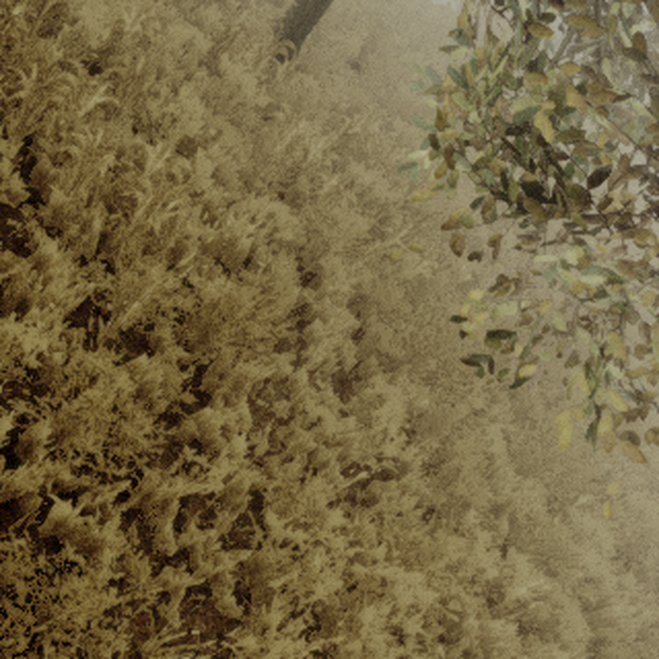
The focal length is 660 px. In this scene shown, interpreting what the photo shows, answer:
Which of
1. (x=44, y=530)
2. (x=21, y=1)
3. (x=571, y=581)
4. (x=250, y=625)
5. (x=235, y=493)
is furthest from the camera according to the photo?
(x=571, y=581)

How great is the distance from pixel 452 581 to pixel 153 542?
197 centimetres

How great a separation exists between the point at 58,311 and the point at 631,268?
3.47m

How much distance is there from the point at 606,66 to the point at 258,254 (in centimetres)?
295

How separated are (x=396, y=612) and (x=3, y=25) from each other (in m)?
4.73

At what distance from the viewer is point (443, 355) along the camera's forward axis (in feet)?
20.1

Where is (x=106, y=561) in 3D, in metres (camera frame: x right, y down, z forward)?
(-1.04, 1.06, 2.97)

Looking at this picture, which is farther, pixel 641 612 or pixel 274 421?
pixel 641 612

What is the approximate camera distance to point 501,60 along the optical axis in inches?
151

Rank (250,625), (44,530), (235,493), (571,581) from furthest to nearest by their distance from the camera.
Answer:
(571,581) → (235,493) → (250,625) → (44,530)

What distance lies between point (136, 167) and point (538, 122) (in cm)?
290

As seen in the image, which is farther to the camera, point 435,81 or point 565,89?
point 435,81

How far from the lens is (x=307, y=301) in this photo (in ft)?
18.2

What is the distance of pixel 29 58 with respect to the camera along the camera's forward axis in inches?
178

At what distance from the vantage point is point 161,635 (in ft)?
10.7

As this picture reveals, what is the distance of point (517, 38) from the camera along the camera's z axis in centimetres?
345

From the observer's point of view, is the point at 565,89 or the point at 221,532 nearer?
the point at 221,532

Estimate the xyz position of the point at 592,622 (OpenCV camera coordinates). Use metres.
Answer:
(2.24, 2.54, 6.11)

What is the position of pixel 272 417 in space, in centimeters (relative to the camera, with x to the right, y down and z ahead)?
(-45, 65, 492)

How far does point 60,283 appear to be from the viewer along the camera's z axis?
3733 millimetres

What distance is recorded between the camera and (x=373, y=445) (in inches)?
204

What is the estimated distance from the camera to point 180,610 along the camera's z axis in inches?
142

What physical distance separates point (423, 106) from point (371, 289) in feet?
16.8
